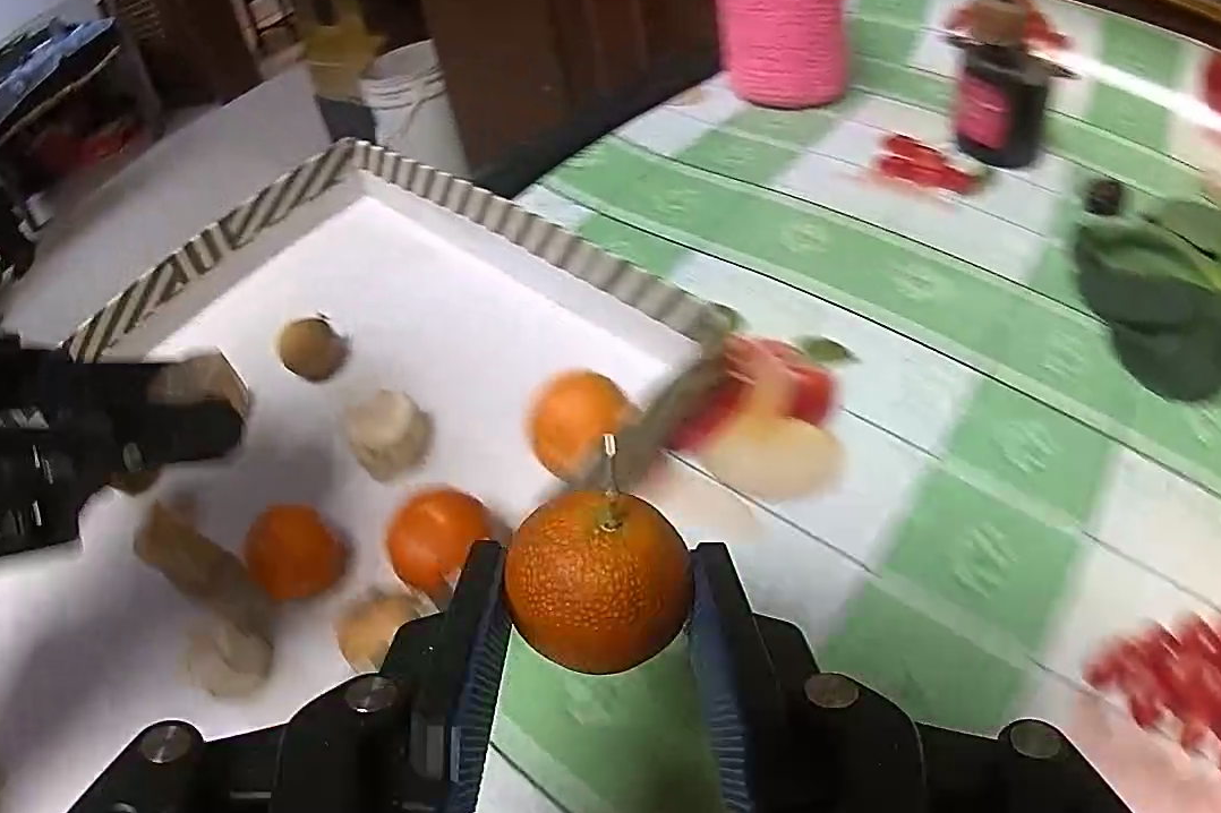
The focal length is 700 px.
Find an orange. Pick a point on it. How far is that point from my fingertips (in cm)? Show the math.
Where the fingertips would meet: pixel (599, 574), depth ≈ 12.9 cm
Orange: pixel (577, 407), depth ≈ 20.5 cm
Ahead = object depth − fingertip depth = 20.5 − 12.9 = 7.6 cm
Right of the fingertips ≈ -0.6 cm
Down from the fingertips ≈ -2.9 cm
Straight-line distance = √(ahead² + right² + down²) = √(7.6² + (-0.6)² + (-2.9)²) = 8.2 cm
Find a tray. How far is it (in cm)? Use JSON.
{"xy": [419, 294], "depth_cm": 29.0}
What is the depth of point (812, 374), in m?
0.242
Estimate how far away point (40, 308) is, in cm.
197.2
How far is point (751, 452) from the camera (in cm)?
22.4
